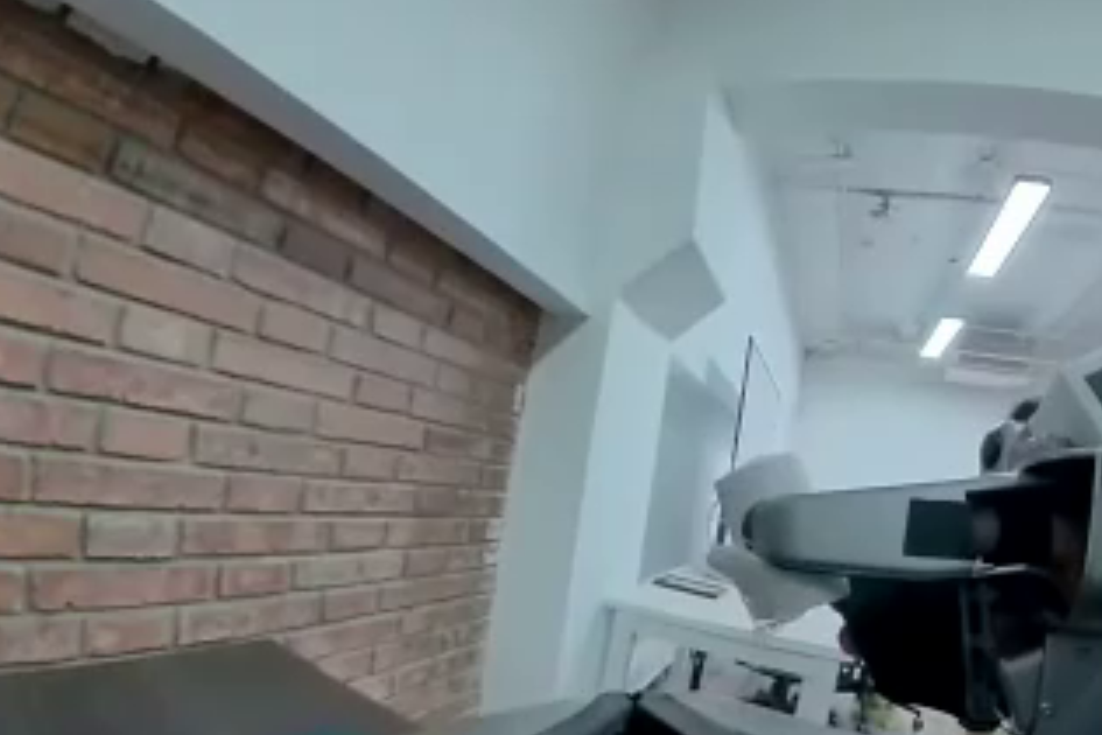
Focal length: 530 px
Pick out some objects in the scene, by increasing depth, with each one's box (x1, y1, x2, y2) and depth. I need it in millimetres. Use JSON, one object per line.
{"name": "white desk", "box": [598, 581, 847, 728], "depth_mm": 1117}
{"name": "ceiling light", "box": [969, 178, 1053, 280], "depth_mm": 2333}

